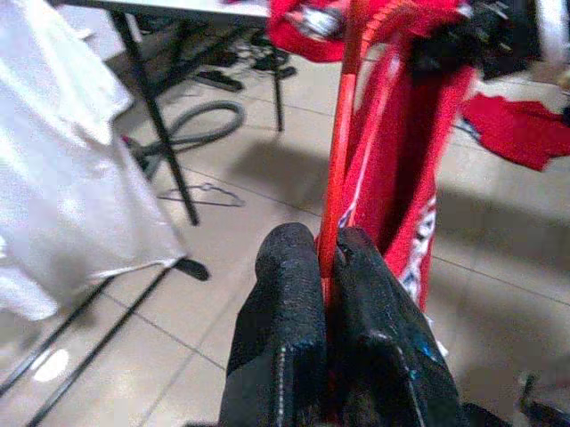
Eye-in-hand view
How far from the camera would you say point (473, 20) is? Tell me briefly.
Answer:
The depth is 23 cm.
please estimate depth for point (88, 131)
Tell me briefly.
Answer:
I'd estimate 65 cm.
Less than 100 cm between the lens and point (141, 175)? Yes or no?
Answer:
yes
